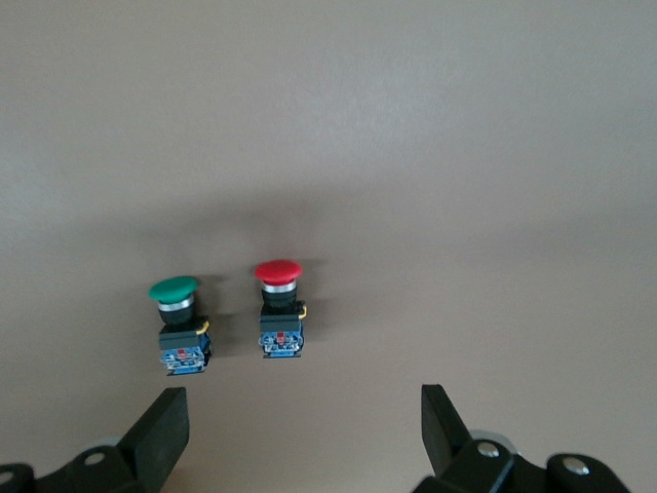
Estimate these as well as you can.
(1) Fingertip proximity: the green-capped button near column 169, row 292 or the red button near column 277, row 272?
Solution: The red button.
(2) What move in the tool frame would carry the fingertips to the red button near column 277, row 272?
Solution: Left 1.2 inches / up 0.8 inches / forward 6.5 inches.
